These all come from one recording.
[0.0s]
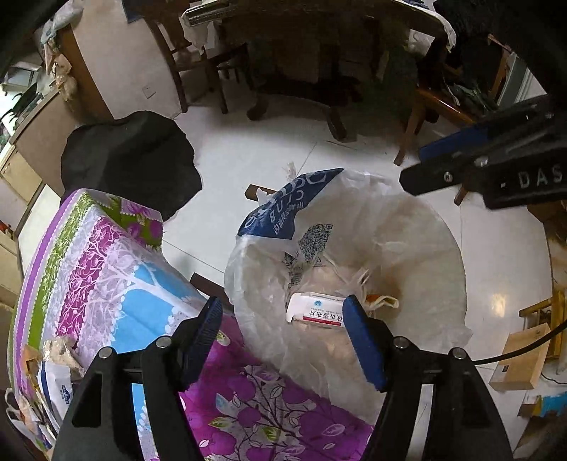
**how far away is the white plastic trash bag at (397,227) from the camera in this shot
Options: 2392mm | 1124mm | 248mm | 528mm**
248mm

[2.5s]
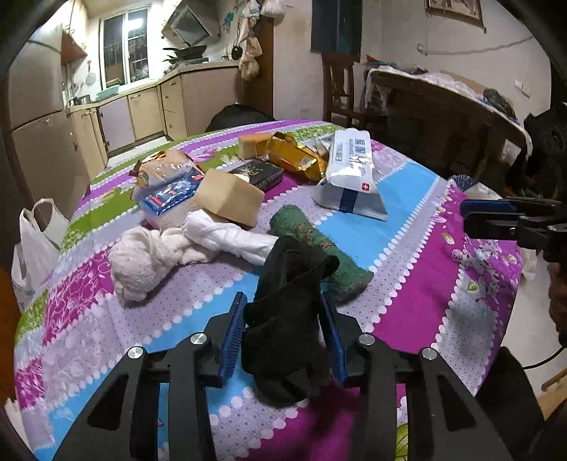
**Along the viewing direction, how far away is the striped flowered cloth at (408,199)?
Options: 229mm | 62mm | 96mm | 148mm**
229mm

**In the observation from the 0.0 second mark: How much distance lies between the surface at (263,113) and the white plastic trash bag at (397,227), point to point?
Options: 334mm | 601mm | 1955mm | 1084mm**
1084mm

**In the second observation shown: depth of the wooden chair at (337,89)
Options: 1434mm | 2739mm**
1434mm

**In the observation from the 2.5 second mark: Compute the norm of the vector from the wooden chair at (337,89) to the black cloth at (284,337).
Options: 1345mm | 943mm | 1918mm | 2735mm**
1918mm

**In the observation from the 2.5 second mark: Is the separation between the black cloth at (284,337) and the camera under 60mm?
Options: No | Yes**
No

